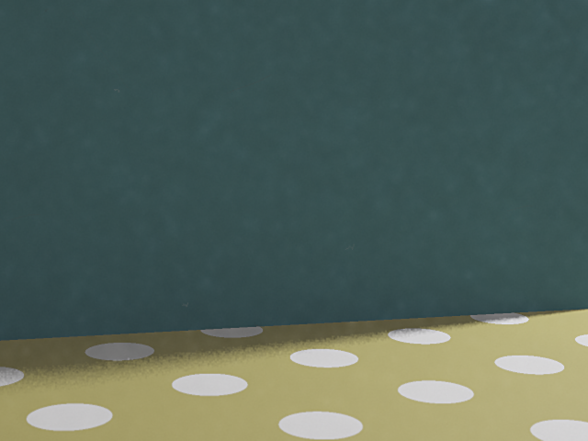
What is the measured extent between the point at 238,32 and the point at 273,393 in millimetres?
111

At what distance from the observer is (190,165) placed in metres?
0.321

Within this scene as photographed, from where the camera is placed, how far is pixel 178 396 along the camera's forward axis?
0.864ft

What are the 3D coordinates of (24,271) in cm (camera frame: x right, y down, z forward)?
(-7.7, 1.4, 31.1)

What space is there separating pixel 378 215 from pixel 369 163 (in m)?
0.017

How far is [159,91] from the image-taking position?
0.315 metres

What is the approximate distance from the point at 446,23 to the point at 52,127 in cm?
12.5

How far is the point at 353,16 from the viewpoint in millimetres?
330

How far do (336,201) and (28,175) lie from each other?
0.304 feet

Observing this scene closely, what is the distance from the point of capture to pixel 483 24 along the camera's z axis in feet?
1.127

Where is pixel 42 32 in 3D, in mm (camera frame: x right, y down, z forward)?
(-70, -52, 303)

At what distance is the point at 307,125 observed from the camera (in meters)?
0.330

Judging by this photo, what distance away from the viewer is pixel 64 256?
0.314 meters

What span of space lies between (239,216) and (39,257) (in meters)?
0.060

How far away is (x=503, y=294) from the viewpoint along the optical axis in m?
0.360

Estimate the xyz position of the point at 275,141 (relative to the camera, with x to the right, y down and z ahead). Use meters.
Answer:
(-0.006, -0.024, 0.328)

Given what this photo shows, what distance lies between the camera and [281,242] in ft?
1.093

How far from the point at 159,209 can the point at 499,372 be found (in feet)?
0.356
